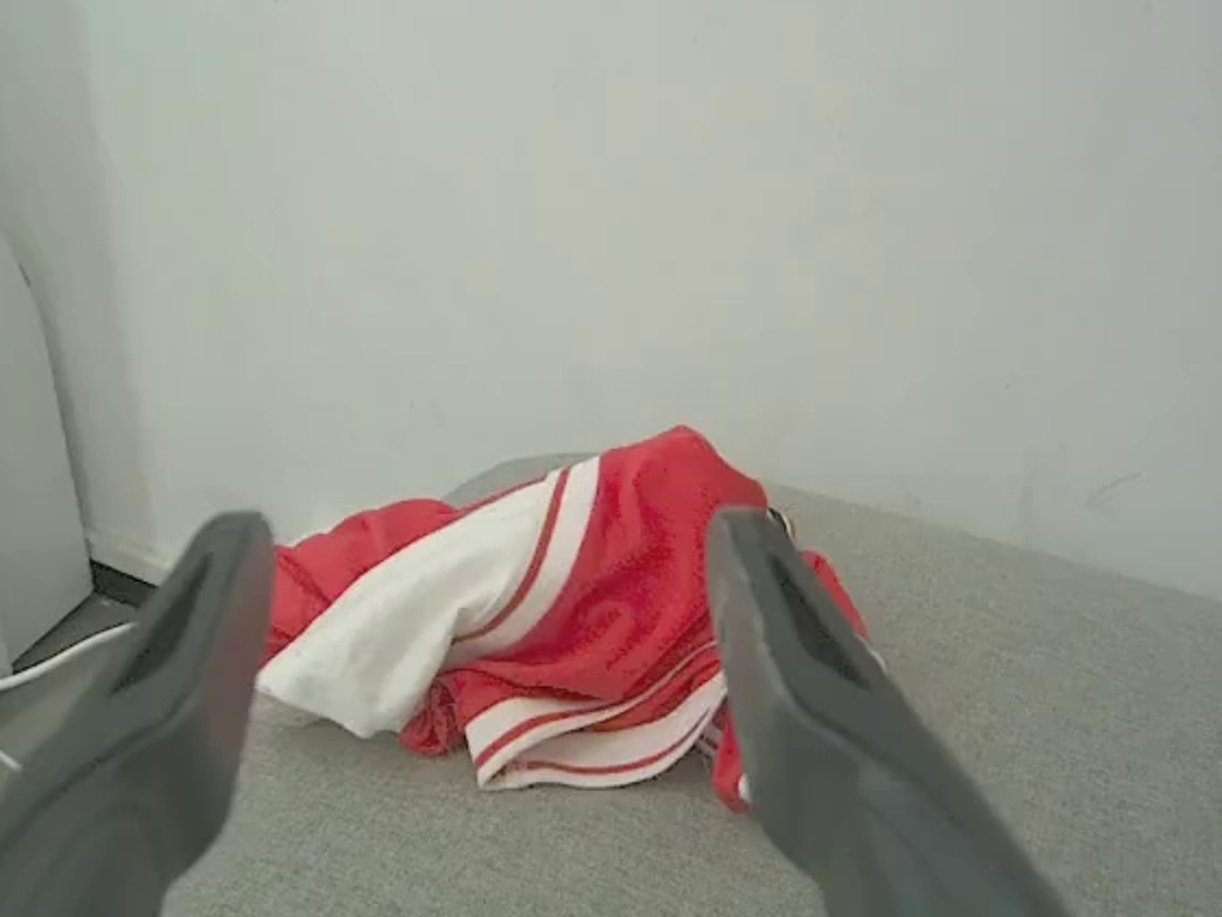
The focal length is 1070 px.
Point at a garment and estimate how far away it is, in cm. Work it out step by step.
Position in the image: (493, 626)
Edges: (498, 788), (522, 486)
Apparent size = √((522 - 498)² + (788 - 486)²) = 303 px
Physical size ≈ 9.5 cm
Depth = focal length × physical size / apparent size = 1070 × 9.5 / 303 = 33.5 cm
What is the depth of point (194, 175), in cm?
81.4
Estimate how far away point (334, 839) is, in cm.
31.9
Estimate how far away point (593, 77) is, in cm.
62.7
